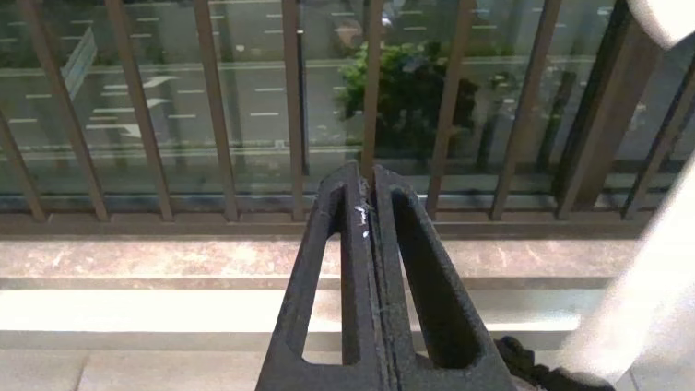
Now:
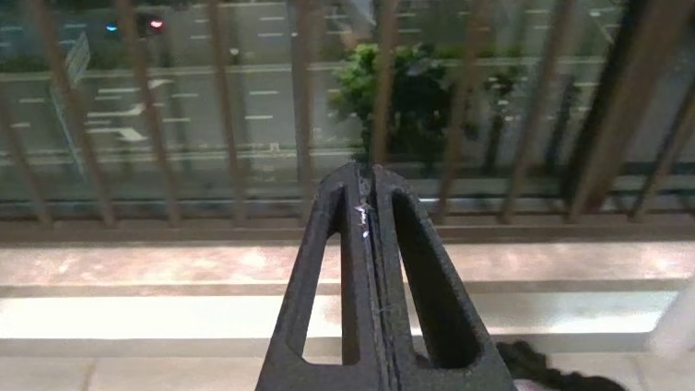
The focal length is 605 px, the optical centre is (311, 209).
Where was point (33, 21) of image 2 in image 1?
[28, 18]
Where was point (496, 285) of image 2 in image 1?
[486, 281]
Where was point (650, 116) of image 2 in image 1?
[640, 114]
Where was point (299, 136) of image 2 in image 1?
[292, 131]
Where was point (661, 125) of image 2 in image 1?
[651, 123]
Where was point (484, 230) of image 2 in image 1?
[474, 226]
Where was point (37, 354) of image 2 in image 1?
[31, 346]
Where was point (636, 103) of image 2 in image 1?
[626, 100]
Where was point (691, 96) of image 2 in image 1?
[681, 93]
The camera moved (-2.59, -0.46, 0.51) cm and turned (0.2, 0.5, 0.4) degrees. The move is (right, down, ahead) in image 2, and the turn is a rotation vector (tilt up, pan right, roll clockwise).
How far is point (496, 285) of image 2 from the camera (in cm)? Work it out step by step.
Same point in image 1: (486, 281)
Lens distortion: small
With the camera's turn undone = (486, 281) rotated by (-0.2, -0.5, -0.4) degrees = (481, 282)
Disparity in x = 481 - 496 = -15 px
Pixels from centre = 481 - 311 = 170 px
Depth = (focal length * move right - pixels from centre * move ahead) / disparity = (605 * (-2.59) - 170 * 0.51) / (-15) = (-1566.95 - 86.7) / (-15) = -1653.65 / (-15) = 110.2 cm
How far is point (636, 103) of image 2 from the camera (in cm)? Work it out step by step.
Same point in image 1: (626, 100)
Lens distortion: small
With the camera's turn undone = (626, 100) rotated by (-0.2, -0.5, -0.4) degrees = (618, 100)
Disparity in x = 618 - 636 = -18 px
Pixels from centre = 618 - 311 = 307 px
Depth = (focal length * move right - pixels from centre * move ahead) / disparity = (605 * (-2.59) - 307 * 0.51) / (-18) = (-1566.95 - 156.57) / (-18) = -1723.52 / (-18) = 95.8 cm
